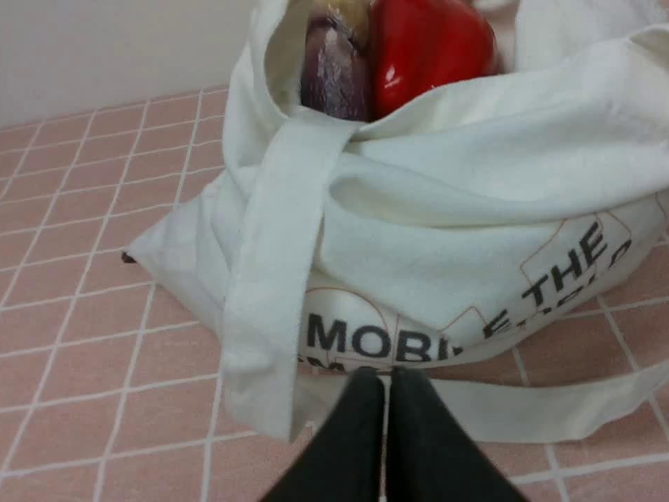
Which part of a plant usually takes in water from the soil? The roots
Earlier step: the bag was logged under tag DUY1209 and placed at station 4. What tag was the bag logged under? The bag was logged under tag DUY1209.
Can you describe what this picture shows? A white cloth bag with dark printed lettering sits on a tiled surface, with a shiny red item and a dark purplish item showing at its opening, and dark gripper fingers at the bottom edge.
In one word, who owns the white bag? Unknown
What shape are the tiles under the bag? Rectangular, almost square
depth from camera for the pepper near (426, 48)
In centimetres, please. 27.2 cm
